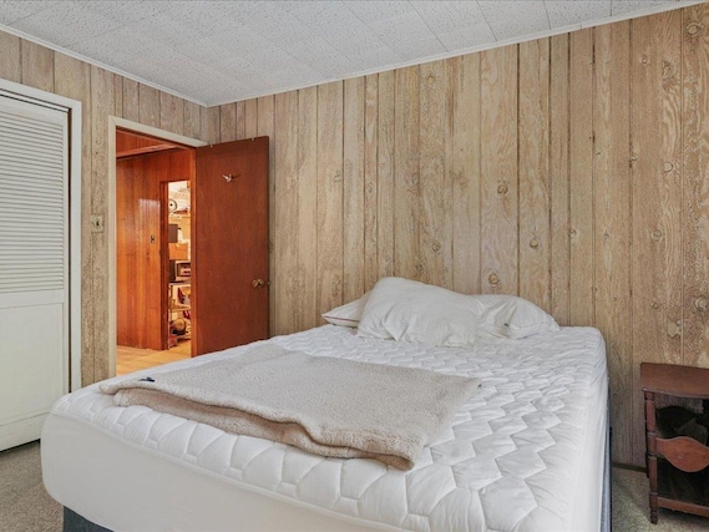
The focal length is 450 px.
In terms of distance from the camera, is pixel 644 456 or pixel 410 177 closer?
pixel 644 456

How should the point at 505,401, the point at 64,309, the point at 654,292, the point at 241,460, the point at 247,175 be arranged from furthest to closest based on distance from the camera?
1. the point at 247,175
2. the point at 64,309
3. the point at 654,292
4. the point at 505,401
5. the point at 241,460

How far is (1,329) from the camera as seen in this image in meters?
2.61

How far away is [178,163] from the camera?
5.36 metres

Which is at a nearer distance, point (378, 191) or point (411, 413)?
point (411, 413)

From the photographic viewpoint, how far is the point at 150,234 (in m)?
5.52

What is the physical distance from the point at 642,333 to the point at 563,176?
3.09ft

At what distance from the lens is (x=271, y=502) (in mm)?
985

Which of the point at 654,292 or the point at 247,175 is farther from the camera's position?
the point at 247,175

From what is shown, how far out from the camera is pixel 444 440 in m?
1.04

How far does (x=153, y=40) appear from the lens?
2729 mm

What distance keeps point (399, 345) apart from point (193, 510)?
4.24 ft

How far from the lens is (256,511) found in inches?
39.6

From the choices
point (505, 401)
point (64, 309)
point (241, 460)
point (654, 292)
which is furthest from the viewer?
point (64, 309)

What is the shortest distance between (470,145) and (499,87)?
0.37 metres

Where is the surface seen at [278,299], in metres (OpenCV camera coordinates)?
(-0.59, 0.26, 3.53)

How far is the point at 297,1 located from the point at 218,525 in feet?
7.48

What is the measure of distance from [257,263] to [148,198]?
2810 mm

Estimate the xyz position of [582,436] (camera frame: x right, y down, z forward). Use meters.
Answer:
(0.54, 0.41, 1.07)

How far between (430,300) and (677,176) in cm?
141

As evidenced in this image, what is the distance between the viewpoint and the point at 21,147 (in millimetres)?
2680

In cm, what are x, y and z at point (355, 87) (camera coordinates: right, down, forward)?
(1, -125, 319)

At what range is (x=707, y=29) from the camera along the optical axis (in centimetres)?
223
